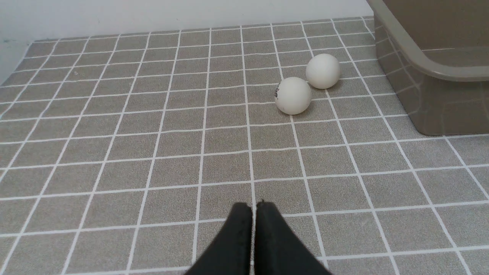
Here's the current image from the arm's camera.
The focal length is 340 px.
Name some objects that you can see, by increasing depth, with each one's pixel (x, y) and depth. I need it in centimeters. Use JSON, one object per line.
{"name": "white ball", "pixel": [293, 95], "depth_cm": 35.2}
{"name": "white ball", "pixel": [323, 70], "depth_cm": 39.0}
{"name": "brown plastic bin", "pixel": [434, 54], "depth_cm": 44.1}

